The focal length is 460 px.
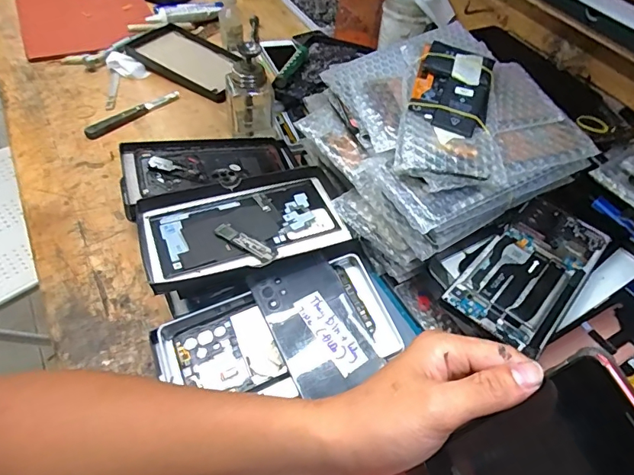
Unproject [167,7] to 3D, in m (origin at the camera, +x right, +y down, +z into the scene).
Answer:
(-0.243, -0.376, 0.766)

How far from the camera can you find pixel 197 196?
44.8 centimetres

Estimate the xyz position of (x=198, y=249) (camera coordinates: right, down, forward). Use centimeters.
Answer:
(-10.2, 1.1, 40.6)

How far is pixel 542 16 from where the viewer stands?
514mm

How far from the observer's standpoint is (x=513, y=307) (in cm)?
33.4

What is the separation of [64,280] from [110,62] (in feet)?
1.208

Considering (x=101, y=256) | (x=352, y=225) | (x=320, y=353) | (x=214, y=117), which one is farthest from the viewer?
(x=214, y=117)

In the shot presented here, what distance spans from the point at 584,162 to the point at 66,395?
44.1 centimetres

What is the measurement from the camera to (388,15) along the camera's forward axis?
636 millimetres

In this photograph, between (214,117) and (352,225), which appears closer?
(352,225)

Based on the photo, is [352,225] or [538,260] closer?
[538,260]

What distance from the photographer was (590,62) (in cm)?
47.6

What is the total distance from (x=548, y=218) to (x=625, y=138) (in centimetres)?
13.0

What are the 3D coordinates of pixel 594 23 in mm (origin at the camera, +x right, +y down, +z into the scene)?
(247, -190, 402)

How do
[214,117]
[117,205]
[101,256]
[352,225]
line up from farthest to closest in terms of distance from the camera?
[214,117], [117,205], [101,256], [352,225]

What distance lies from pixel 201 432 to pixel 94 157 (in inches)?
15.24

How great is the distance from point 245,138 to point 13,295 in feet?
1.555

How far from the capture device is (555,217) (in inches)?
15.76

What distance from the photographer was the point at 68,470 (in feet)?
0.923

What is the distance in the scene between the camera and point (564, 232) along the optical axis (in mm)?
391

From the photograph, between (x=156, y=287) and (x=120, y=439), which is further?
(x=156, y=287)

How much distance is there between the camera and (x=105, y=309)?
1.373 feet

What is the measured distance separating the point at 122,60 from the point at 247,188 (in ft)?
1.167
